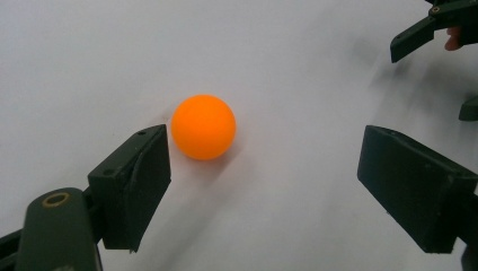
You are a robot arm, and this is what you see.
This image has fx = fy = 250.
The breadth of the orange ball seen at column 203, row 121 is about 1.5 in.
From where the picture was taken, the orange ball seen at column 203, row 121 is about 5.5 in away.
